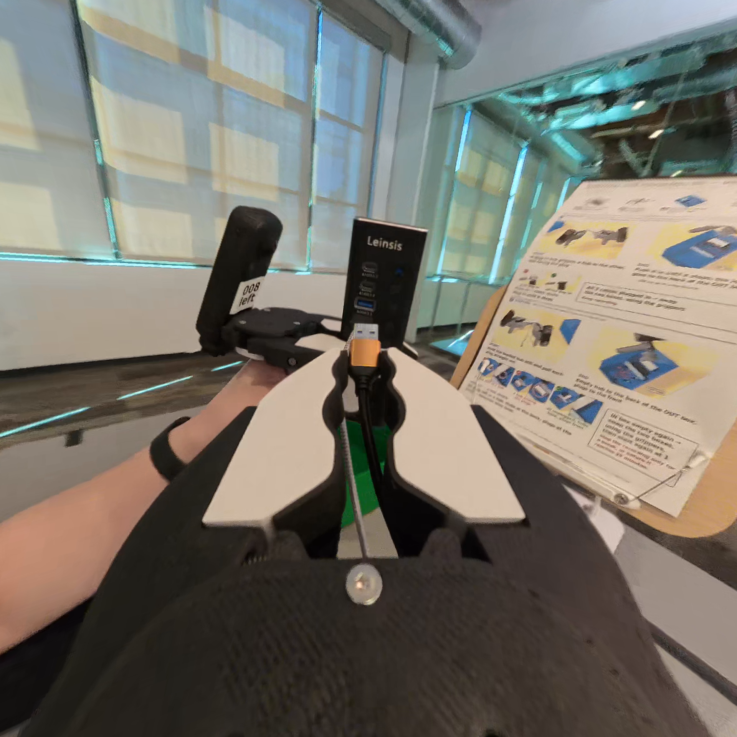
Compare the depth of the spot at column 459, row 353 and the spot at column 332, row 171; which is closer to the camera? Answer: spot at column 332, row 171
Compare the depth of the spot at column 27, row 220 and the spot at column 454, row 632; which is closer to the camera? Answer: spot at column 454, row 632
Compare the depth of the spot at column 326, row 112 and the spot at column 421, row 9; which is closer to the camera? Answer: spot at column 421, row 9
